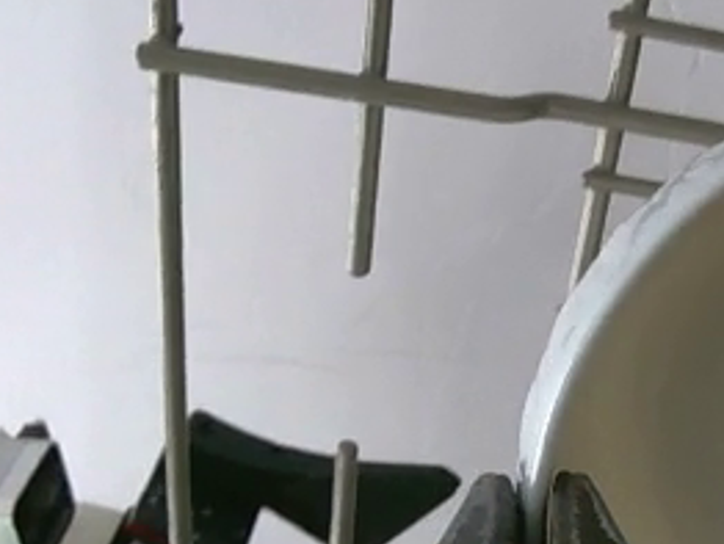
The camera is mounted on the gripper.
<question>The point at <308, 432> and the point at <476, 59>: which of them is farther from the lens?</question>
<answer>The point at <308, 432>.</answer>
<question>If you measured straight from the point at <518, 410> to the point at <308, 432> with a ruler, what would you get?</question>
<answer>14.2cm.</answer>
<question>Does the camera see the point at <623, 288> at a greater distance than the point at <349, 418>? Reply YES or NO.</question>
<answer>NO.</answer>
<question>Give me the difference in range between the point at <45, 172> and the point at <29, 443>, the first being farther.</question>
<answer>25.2cm.</answer>
